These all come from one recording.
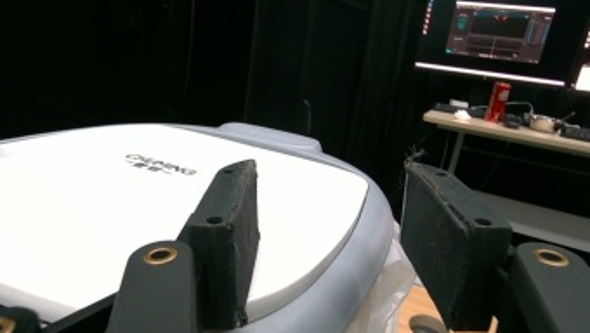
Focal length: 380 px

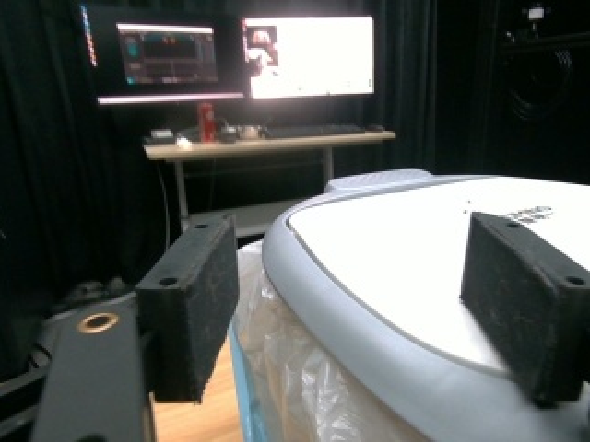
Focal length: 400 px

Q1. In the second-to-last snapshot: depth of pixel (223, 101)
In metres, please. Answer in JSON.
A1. {"value_m": 1.5}

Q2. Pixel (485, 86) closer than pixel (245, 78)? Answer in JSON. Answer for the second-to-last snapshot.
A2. {"value": false}

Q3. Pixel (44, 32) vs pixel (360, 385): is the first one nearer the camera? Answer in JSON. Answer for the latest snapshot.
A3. {"value": false}

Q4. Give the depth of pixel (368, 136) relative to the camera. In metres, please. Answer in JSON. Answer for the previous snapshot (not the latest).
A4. {"value_m": 2.2}

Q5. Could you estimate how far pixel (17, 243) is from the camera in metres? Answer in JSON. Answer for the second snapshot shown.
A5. {"value_m": 1.5}

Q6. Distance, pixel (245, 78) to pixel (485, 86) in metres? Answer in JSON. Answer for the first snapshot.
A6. {"value_m": 1.1}

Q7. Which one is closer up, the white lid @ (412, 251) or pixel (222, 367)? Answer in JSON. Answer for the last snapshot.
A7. {"value": "white lid @ (412, 251)"}

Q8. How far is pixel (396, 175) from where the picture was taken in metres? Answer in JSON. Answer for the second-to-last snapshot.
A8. {"value_m": 2.1}

